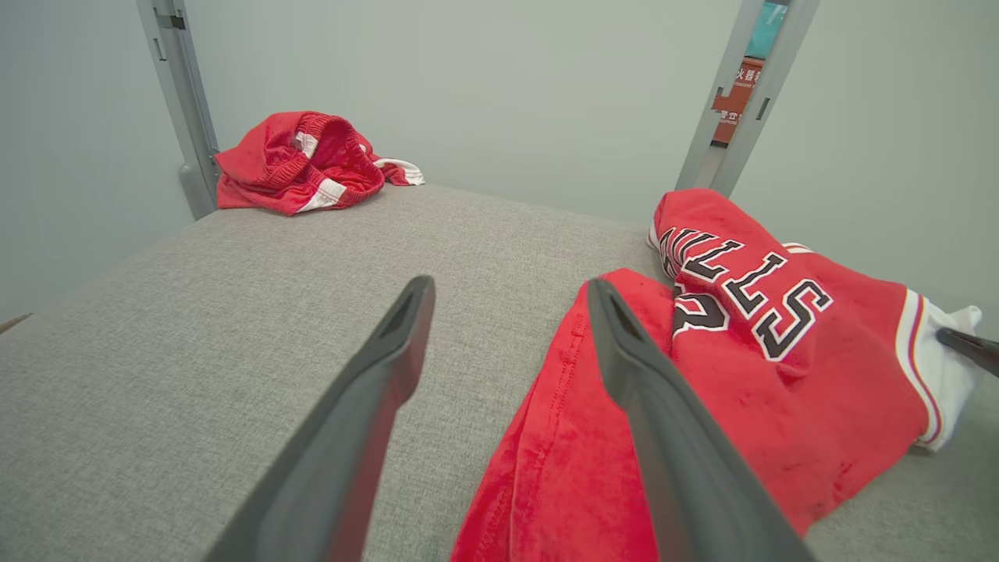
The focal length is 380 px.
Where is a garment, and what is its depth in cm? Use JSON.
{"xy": [303, 165], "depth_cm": 38.2}
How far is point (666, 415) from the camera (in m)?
0.066
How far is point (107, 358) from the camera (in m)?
0.217
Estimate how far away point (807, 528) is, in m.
0.169
